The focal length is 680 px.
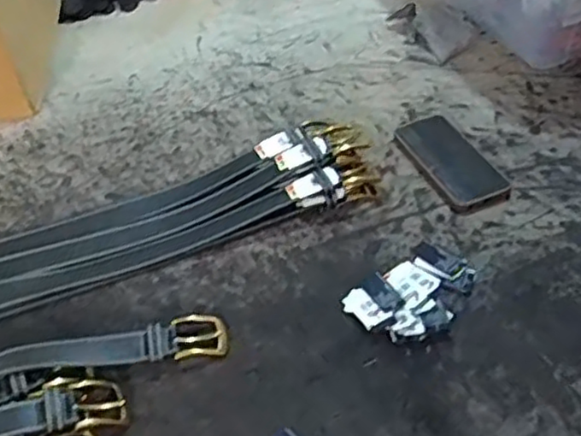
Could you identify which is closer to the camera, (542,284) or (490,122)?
(542,284)

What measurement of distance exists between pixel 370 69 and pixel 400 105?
0.325ft

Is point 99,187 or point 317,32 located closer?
point 99,187

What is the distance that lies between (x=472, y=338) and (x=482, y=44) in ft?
1.74

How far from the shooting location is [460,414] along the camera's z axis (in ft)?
2.14

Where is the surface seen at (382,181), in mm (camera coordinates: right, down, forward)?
(115, -47, 850)

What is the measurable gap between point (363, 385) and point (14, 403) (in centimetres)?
32.3

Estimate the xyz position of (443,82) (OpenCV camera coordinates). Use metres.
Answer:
(0.232, -0.207, 1.015)

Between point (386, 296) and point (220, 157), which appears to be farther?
point (220, 157)

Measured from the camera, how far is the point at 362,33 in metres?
1.11

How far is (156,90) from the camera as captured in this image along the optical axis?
1.05m

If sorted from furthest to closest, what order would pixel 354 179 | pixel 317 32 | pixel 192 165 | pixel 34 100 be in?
pixel 317 32 → pixel 34 100 → pixel 192 165 → pixel 354 179

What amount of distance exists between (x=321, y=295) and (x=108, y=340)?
226 millimetres

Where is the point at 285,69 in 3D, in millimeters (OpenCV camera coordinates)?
(-7, -236, 1054)

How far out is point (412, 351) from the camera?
2.288 feet

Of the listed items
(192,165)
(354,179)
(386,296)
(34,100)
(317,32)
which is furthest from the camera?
(317,32)

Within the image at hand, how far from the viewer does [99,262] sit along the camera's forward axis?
818mm

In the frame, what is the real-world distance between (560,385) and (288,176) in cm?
36.7

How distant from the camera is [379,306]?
0.73 meters

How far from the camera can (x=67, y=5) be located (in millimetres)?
1219

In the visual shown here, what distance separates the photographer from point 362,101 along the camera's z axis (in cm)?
98.3

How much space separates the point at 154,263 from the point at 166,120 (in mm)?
273

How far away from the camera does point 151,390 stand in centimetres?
69.1
